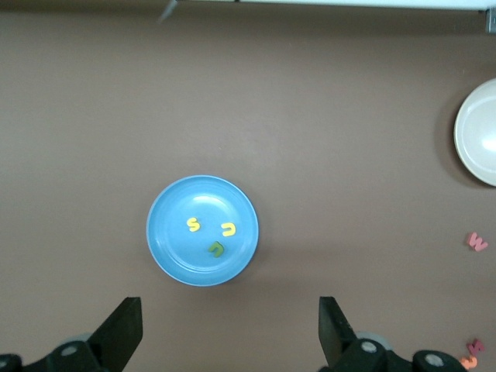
Query: What's the fingertip-to-target distance if the target is the blue plate at x=172, y=242?
Result: 16 inches.
